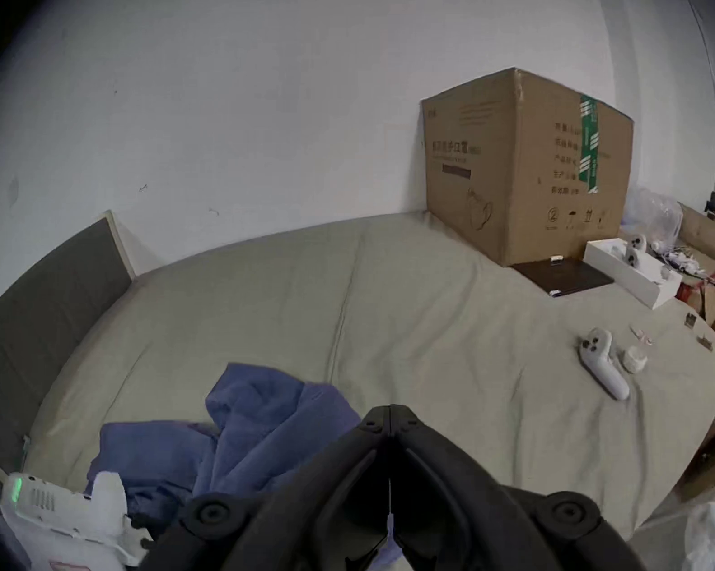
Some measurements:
* **distant one of point (188, 228), point (565, 377):** point (188, 228)
* **distant one of point (235, 445), point (507, 321):** point (507, 321)
* **distant one of point (602, 379), point (474, 315):** point (474, 315)
* **point (347, 260) camera depth (centimetres):** 70.0
* **real distance point (188, 228) to point (602, 379) (centimetres):** 141.8
* **d(point (507, 321), point (347, 260)) (centimetres):** 43.9
